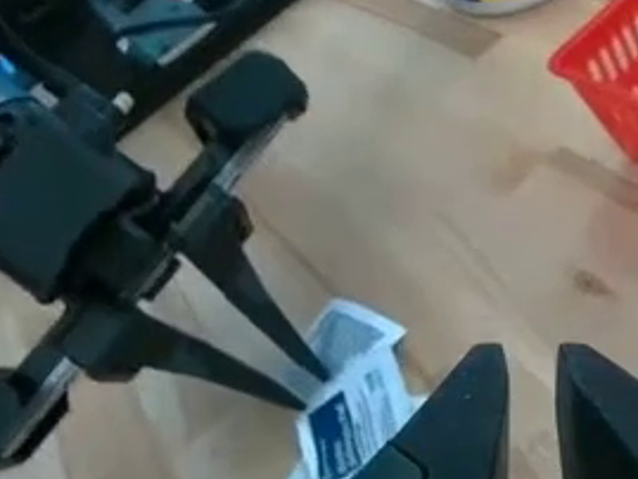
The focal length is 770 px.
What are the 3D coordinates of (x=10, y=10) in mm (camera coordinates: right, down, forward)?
(-177, -135, 501)

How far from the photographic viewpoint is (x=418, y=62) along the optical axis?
1.456 ft

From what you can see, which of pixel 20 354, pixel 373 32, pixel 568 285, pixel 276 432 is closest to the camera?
pixel 568 285

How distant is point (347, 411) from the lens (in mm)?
305

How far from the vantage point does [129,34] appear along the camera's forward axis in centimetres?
58.3

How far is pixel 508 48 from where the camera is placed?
0.410m

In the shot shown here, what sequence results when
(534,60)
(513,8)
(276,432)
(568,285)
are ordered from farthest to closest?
(513,8) → (534,60) → (276,432) → (568,285)

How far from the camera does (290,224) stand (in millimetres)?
407

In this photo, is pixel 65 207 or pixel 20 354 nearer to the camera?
pixel 65 207

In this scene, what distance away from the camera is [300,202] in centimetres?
41.5

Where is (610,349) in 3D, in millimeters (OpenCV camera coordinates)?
(103, 39, 261)

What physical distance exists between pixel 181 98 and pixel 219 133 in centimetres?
27.1

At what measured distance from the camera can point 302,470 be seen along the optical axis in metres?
0.300

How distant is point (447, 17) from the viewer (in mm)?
462

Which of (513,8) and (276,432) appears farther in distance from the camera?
(513,8)

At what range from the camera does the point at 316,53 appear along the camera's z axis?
1.685 feet

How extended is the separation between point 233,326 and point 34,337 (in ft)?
0.463

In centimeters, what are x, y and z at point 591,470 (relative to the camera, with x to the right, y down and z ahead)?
(3.3, 2.8, 8.8)

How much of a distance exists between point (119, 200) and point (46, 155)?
26 millimetres

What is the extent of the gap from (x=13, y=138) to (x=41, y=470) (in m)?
0.179

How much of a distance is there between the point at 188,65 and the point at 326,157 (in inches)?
7.23

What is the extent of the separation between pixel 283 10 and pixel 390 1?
3.96 inches

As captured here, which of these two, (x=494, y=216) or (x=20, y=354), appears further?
(x=20, y=354)
